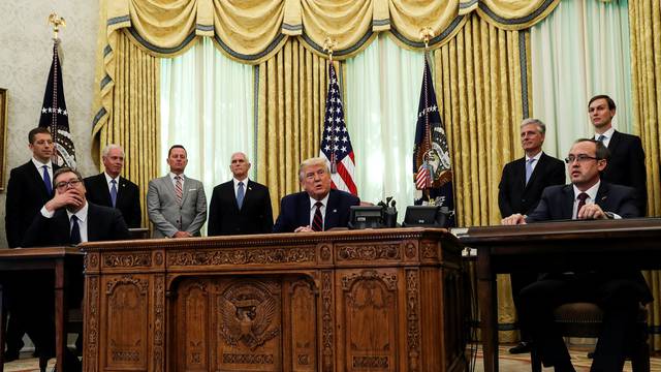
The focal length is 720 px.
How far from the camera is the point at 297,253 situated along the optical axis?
3893mm

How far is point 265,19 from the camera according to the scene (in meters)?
7.73

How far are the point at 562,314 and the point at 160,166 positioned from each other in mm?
5371

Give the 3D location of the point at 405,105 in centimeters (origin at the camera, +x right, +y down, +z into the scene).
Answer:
(77, -82, 736)

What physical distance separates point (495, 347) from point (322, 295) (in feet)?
3.05

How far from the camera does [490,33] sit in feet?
22.6

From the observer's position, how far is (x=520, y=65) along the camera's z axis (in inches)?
266

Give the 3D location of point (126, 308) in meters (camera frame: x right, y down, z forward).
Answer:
(-1.19, 0.72, 4.20)

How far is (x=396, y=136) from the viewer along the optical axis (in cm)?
735

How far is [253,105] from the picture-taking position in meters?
7.81

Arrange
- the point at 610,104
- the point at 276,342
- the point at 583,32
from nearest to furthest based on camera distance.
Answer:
the point at 276,342
the point at 610,104
the point at 583,32

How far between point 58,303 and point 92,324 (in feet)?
1.06

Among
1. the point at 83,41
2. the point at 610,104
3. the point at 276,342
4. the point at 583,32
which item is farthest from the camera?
the point at 83,41

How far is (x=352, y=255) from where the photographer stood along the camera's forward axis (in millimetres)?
3783

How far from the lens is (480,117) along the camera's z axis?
22.5 feet

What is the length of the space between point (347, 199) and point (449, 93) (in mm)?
2242

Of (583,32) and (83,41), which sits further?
(83,41)

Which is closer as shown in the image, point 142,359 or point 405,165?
point 142,359

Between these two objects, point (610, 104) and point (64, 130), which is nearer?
point (610, 104)

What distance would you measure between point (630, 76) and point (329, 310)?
157 inches

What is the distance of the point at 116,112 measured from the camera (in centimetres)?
779

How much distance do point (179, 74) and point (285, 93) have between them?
134 centimetres

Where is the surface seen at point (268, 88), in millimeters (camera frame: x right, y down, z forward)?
(-671, -1048, 7707)
